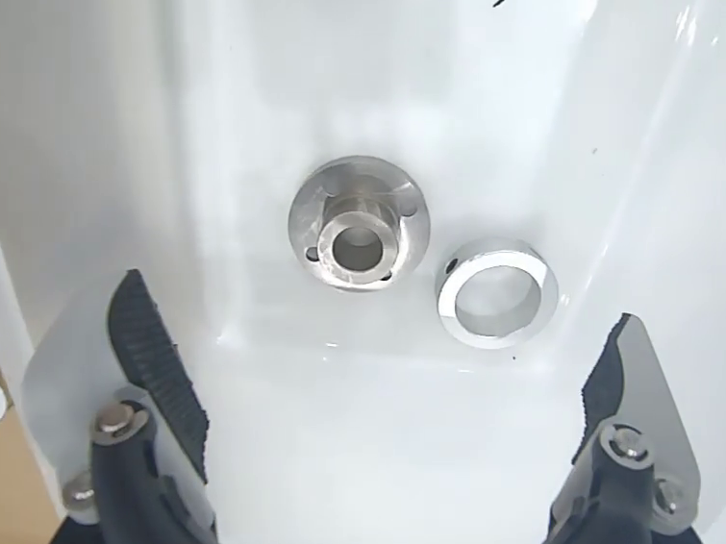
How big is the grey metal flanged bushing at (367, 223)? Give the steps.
Physical size ≈ 5.5 cm
Edges: (288, 223), (429, 223)
Apparent size = 429 − 288 = 141 px
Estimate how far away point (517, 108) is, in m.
0.165
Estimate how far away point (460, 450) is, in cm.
26.2
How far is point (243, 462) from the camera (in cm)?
26.2
